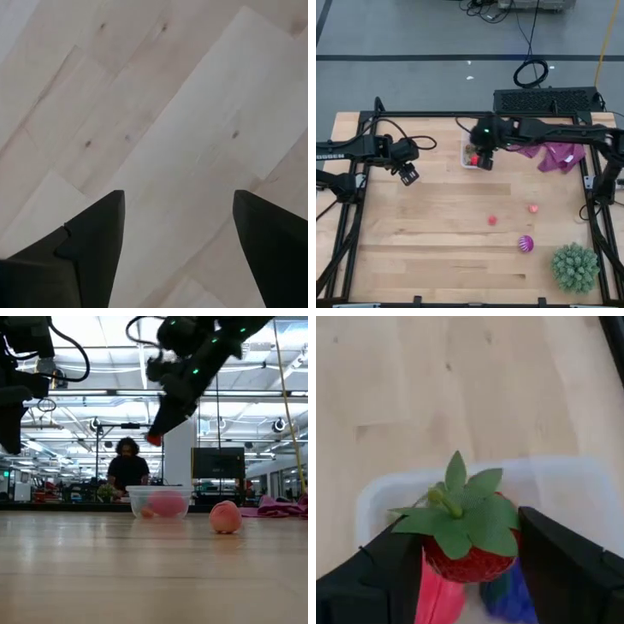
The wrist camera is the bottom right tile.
1. I'm trying to tell which is farther from the camera, the surface at [620, 480] or the red toy strawberry near [465, 547].
The surface at [620, 480]
2. I want to know how far the surface at [317, 456] is from the camera. [cm]
24.6 cm
3. In this image, which is closer: the surface at [456, 546] or the surface at [537, 508]?
The surface at [456, 546]
4. Check whether the surface at [377, 509] lies at a greater depth than the surface at [349, 600].
Yes
5. Is the gap between the camera and the surface at [465, 363] smaller than 54 cm?
Yes
